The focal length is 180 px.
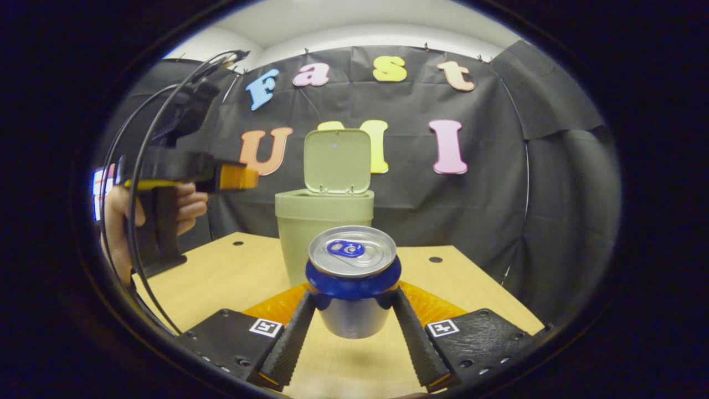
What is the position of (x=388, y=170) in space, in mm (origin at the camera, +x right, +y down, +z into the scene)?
(144, -185, 798)

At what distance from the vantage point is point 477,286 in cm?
39.9

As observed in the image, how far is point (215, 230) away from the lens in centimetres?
88.0

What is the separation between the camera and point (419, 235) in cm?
79.8

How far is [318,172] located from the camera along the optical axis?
0.502 meters

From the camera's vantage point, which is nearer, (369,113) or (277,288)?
(277,288)

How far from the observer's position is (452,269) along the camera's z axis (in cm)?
53.6

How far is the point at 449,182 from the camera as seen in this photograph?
0.726m

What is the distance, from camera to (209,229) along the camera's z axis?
81.8cm

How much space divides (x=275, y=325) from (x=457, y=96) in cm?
108.7

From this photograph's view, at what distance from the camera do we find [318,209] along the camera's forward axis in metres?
0.324

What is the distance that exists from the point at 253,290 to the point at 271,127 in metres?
0.917

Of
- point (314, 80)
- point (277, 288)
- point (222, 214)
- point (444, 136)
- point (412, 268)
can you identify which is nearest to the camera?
point (277, 288)

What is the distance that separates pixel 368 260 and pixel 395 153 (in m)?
0.767

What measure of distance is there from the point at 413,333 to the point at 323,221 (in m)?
0.282

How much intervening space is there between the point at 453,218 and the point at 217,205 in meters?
1.339

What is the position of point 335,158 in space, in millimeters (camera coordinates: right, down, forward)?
(-62, -153, 487)

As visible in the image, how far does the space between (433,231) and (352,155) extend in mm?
573

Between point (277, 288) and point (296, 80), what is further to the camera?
point (296, 80)

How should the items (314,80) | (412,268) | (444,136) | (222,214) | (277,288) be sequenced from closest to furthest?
(277,288), (412,268), (444,136), (314,80), (222,214)

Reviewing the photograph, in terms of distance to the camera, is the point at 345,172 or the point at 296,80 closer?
the point at 345,172

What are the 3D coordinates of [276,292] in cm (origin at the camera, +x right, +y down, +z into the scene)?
(-22.7, 27.6, 40.1)

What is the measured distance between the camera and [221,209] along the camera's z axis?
2.827ft
